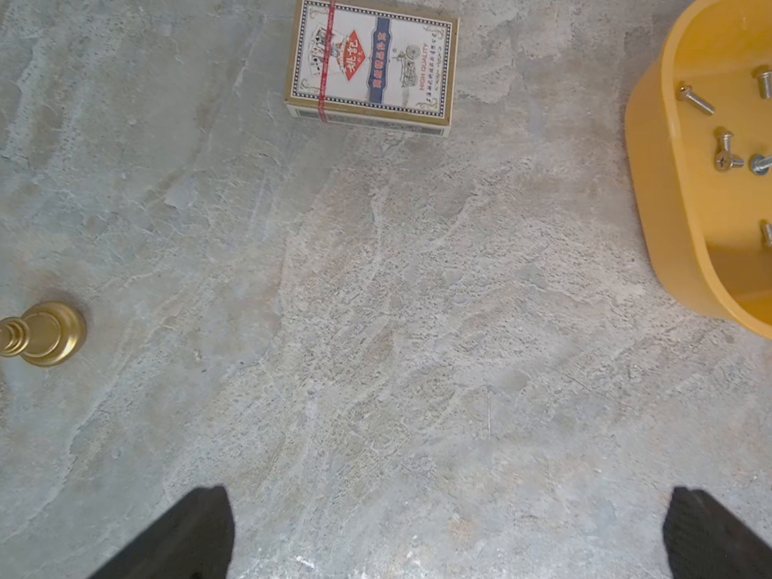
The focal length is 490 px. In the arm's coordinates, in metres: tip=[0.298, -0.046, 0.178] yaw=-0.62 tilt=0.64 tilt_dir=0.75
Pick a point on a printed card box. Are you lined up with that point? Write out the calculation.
Printed card box: at (372, 58)
Spot straight below the gripper: (408, 382)
Offset right in the image ≈ -0.022 m
Offset up in the image ≈ 0.158 m
Image right, in the arm's axes = (cos(yaw), sin(yaw)) = (cos(-0.62), sin(-0.62)) = (0.814, -0.581)
Image up, in the arm's axes = (-sin(yaw), cos(yaw)) = (0.581, 0.814)
Move = offset right * image right + offset up * image up = -0.022 * (0.814, -0.581) + 0.158 * (0.581, 0.814) = (0.074, 0.141) m
New position = tip + move = (0.298, -0.046) + (0.074, 0.141) = (0.372, 0.095) m
Distance to move = sqrt(0.074^2 + 0.141^2) = 0.159 m
Lined up (within 0.02 m)? 0.159 >= 0.02, so no
